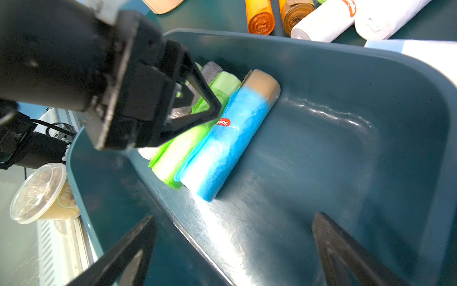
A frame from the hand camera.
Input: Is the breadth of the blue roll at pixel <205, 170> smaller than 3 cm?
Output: nope
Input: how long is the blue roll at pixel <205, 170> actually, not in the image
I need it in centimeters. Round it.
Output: 15 cm
